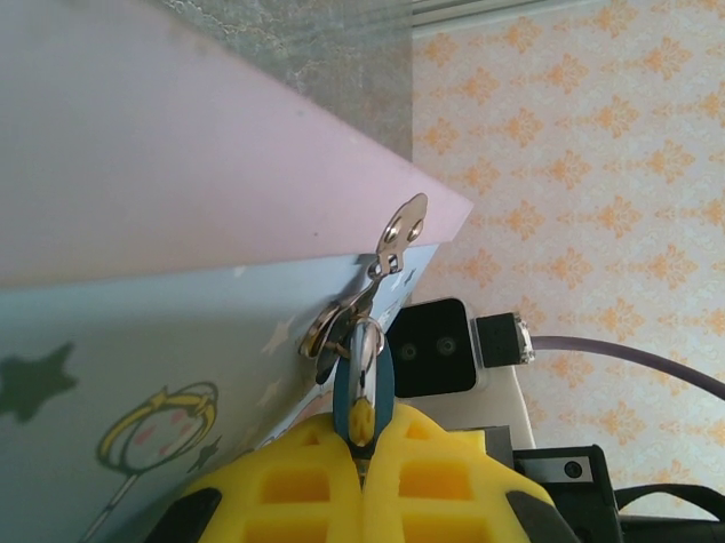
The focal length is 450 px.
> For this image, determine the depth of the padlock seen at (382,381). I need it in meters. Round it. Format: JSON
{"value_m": 0.09}
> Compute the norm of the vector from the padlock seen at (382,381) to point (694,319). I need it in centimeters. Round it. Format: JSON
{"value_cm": 67}
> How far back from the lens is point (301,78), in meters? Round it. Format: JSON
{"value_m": 0.34}
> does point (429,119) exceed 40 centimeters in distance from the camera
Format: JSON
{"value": true}
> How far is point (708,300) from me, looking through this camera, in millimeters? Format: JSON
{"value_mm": 587}
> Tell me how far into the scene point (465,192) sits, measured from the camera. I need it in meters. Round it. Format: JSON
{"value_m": 0.70}
